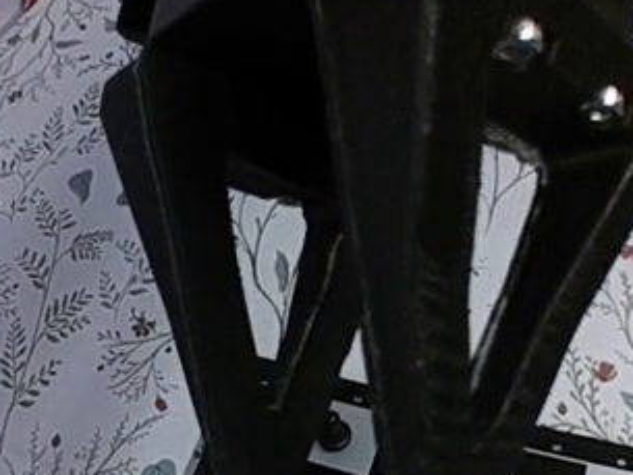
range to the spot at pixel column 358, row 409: 0.323 m
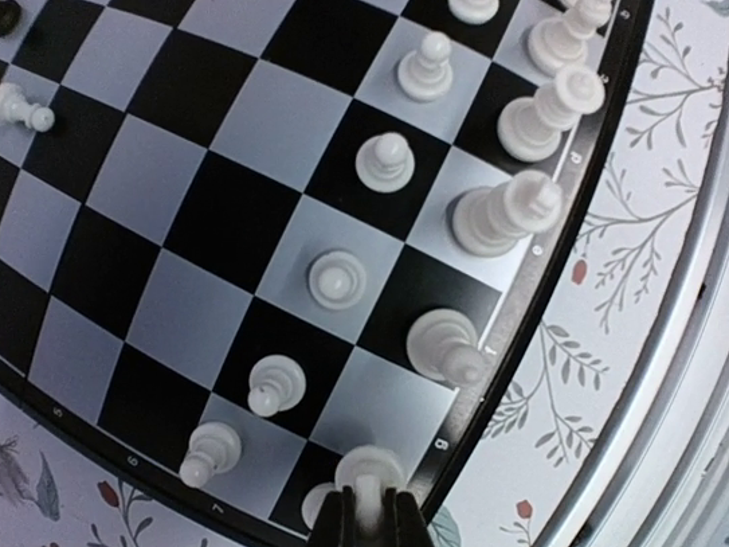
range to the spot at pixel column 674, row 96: 0.144 m
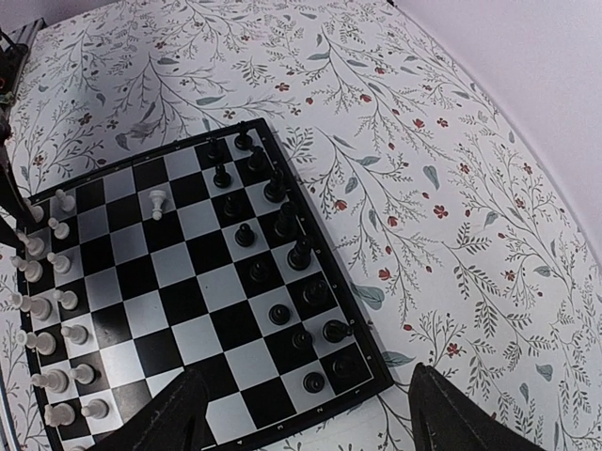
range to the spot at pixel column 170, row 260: 0.241 m
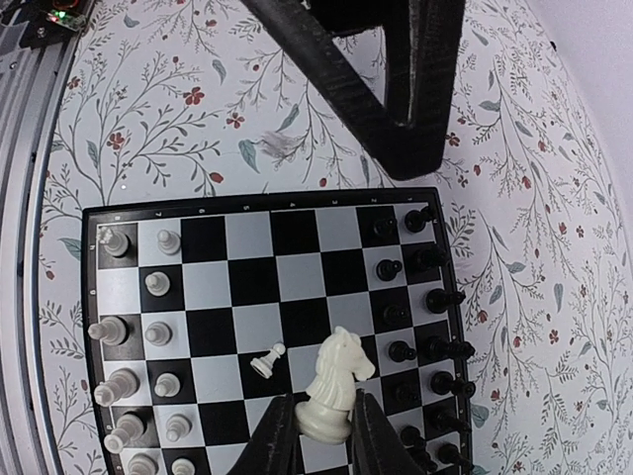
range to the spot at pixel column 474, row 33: 0.376 m
